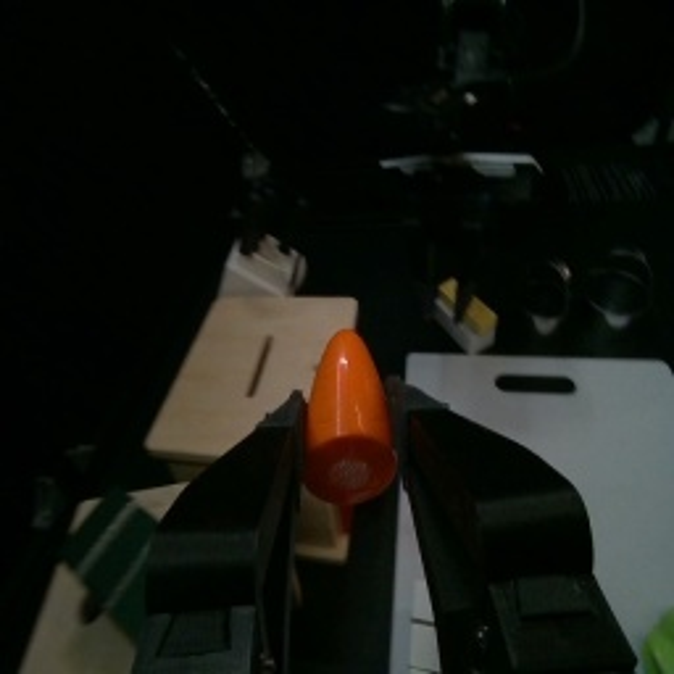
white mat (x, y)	(614, 464)
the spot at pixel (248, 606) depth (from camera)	7.0 centimeters
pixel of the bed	can't see any bed
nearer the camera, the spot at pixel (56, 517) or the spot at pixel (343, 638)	the spot at pixel (343, 638)
